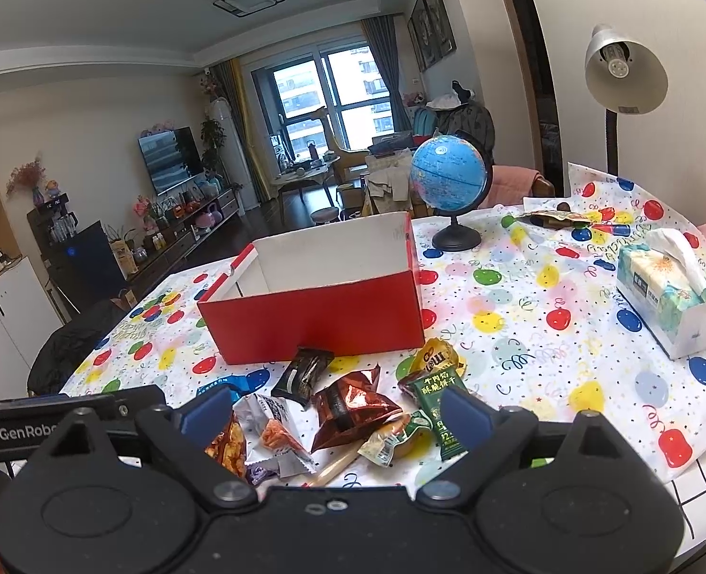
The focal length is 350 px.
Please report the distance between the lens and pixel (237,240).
About 3.71 metres
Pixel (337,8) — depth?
About 3.43 metres
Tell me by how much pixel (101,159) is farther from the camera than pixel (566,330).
About 2.19 metres
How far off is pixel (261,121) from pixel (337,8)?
About 2.05 metres
